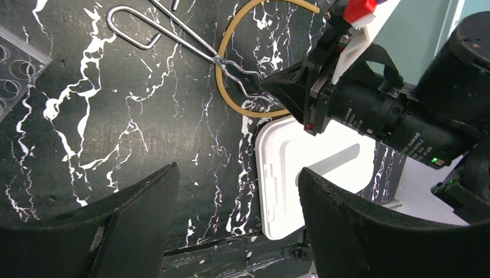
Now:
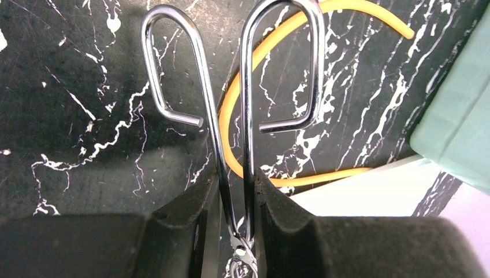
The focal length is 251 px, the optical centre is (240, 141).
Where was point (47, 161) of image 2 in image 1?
[132, 95]
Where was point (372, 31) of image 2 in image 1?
[292, 10]
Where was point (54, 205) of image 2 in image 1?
[135, 123]
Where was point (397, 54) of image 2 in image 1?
[315, 22]
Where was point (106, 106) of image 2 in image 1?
[156, 64]
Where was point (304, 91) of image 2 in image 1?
[260, 50]
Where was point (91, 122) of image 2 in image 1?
[150, 73]
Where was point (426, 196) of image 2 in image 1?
hidden
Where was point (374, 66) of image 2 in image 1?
[301, 31]
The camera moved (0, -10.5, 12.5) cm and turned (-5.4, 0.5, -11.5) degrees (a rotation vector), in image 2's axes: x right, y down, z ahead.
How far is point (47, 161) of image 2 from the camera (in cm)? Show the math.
In image 1: (132, 95)
Lens distortion: small
Without the rotation = (132, 95) rotated by (5.4, -0.5, 11.5) degrees = (141, 48)
Disparity in y = 48 − 161 = -113 px
Pixels from centre = 48 − 141 = -93 px
Depth = (focal length × move down − pixels from centre × move ahead) ÷ disparity = (251 × (-10.5) − (-93) × 12.5) ÷ (-113) = (-2635.5 − (-1162.5)) ÷ (-113) = -1473 ÷ (-113) = 13.0 cm
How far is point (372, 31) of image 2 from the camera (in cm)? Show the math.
In image 1: (292, 10)
Lens distortion: small
Without the rotation = (292, 10) rotated by (5.4, -0.5, 11.5) degrees = (321, -7)
Disparity in x = 321 − 372 = -51 px
Pixels from centre = 321 − 240 = 81 px
Depth = (focal length × move right − pixels from centre × move ahead) ÷ disparity = (251 × 0 − 81 × 12.5) ÷ (-51) = (0 − 1012.5) ÷ (-51) = -1012.5 ÷ (-51) = 19.9 cm
